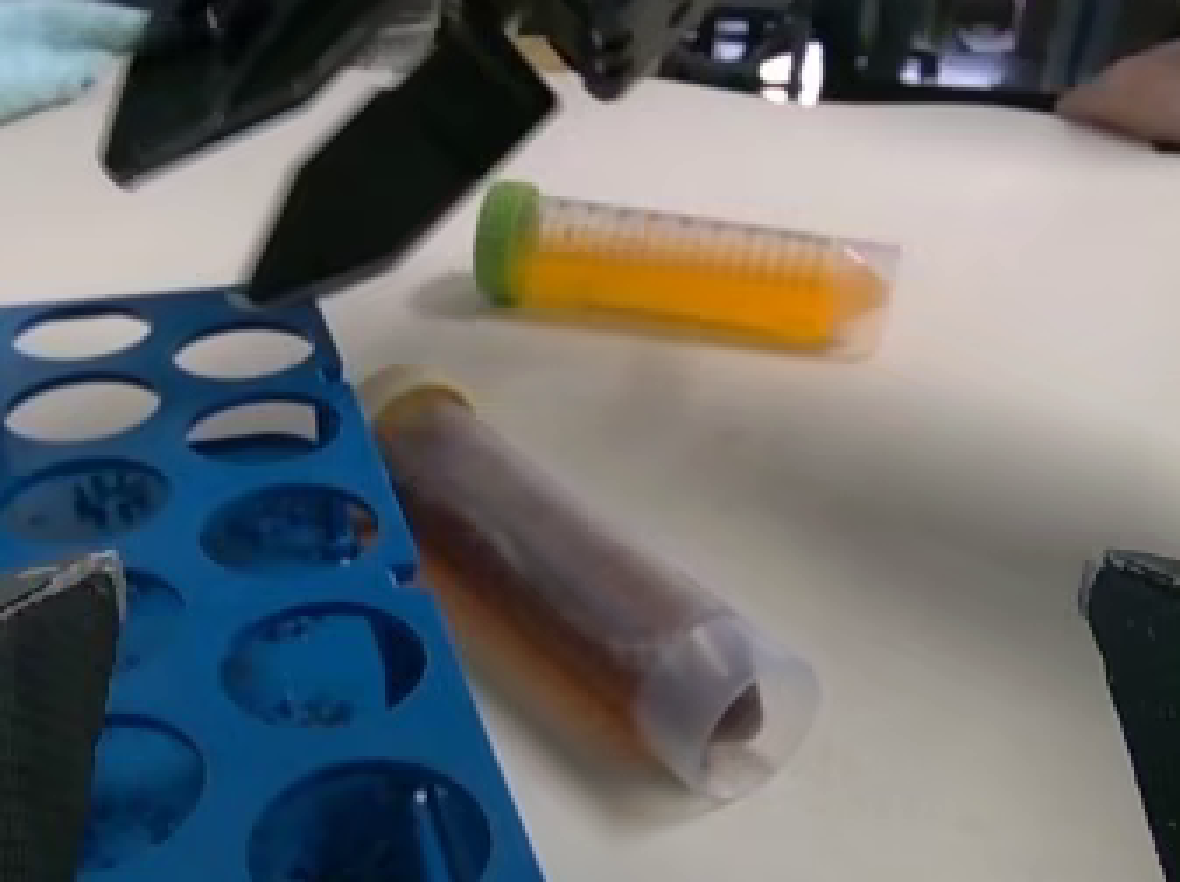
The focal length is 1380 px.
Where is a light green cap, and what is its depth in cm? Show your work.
Position in the image: (512, 204)
Endpoints: (489, 296), (517, 184)
Apparent size = sqrt((517 - 489)^2 + (296 - 184)^2) = 115 px
Physical size: about 3.4 cm
Distance from the camera = focal length * physical size / apparent size = 1380 * 3.4 / 115 = 40.8 cm
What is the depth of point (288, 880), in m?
0.169
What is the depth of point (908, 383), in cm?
35.9
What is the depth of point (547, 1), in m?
0.233
